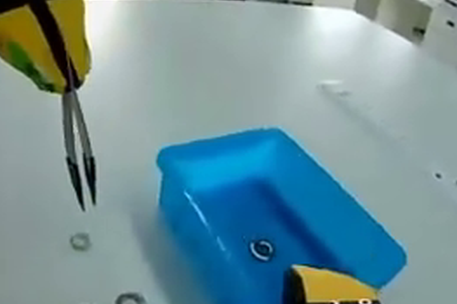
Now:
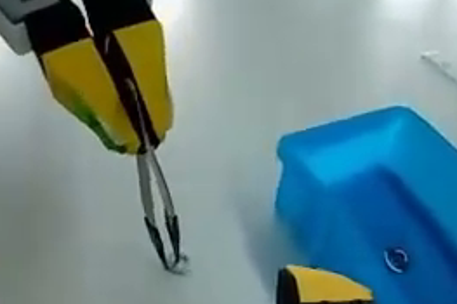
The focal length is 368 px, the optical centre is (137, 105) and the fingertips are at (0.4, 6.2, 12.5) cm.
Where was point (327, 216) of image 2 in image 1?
[199, 213]
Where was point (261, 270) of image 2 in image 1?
[145, 249]
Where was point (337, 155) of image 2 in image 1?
[214, 166]
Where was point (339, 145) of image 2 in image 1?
[215, 158]
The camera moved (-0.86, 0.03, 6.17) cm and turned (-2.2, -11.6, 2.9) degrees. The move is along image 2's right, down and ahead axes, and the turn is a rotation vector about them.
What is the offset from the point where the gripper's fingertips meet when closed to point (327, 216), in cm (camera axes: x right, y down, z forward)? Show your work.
Match in image 1: (199, 213)
Lens distortion: too large to triangulate
Depth ≈ 15.8 cm
Right of the camera ≈ 9.4 cm
Down from the camera ≈ 5.5 cm
From the fingertips = (right, down, depth) − fingertips = (9.4, 5.5, 15.8) − (0.4, 6.2, 12.5) = (9.0, -0.7, 3.3) cm
If I closed now, would that point be between the fingertips? no
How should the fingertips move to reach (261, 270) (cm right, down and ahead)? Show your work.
Match in image 1: (145, 249)
Lens distortion: too large to triangulate
Depth ≈ 18.4 cm
Right of the camera ≈ 7.0 cm
Down from the camera ≈ 9.3 cm
From the fingertips = (right, down, depth) − fingertips = (7.0, 9.3, 18.4) − (0.4, 6.2, 12.5) = (6.6, 3.1, 5.9) cm
If I closed now, would that point be between the fingertips? no
